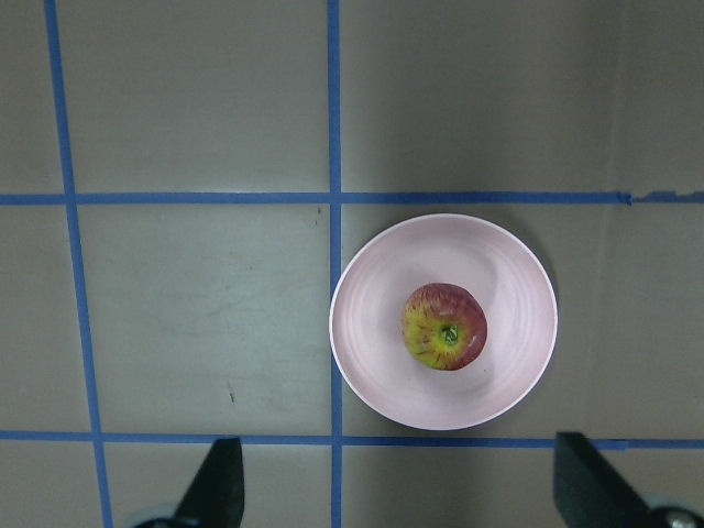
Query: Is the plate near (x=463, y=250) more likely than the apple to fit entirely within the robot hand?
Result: no
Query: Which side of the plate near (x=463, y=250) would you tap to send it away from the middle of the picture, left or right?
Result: left
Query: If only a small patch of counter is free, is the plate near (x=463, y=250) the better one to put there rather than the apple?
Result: no
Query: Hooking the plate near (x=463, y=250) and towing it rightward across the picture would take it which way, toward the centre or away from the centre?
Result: away from the centre
